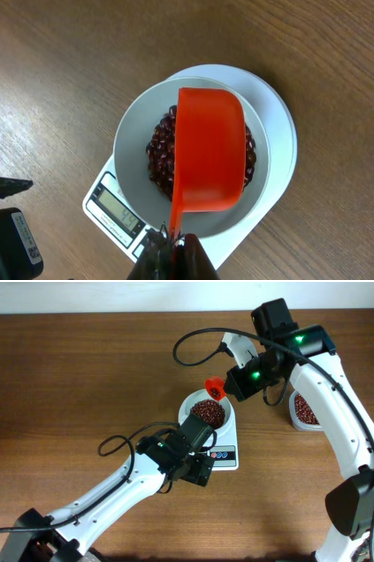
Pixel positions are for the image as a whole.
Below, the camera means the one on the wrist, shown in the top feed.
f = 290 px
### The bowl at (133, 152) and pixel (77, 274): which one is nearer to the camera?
bowl at (133, 152)

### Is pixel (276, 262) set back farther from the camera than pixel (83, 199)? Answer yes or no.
no

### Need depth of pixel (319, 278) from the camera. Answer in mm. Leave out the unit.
265

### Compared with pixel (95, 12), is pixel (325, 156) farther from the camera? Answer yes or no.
no

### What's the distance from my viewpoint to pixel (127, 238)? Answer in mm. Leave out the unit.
301

